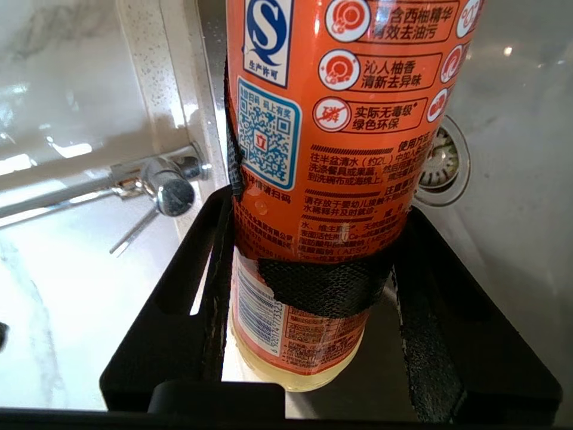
What distance is pixel 6,49 from the camera at?
[A] 0.085 meters
[B] 0.852 meters
[C] 0.184 meters
[D] 0.396 meters
=> D
Please tell me the depth of pixel 164,131 as seen from the camera.
[A] 0.503 meters
[B] 1.021 meters
=> A
How far is pixel 520,49 away from pixel 225,390?
[A] 0.197 meters
[B] 0.718 meters
[C] 0.103 meters
[D] 0.376 meters
=> D
Say the depth of pixel 57,144.
[A] 0.458 meters
[B] 0.226 meters
=> A
Compared with pixel 520,49, is pixel 225,390 closer to the camera?
[A] No
[B] Yes
=> B
Is pixel 257,95 more distant from the camera than 0.07 meters?
[A] Yes
[B] No
=> A
distance pixel 164,131 and pixel 57,144
[A] 0.128 meters
[B] 0.277 meters
=> A
How far off is pixel 541,197 from whoever took this picture?
[A] 0.166 meters
[B] 0.355 meters
=> B
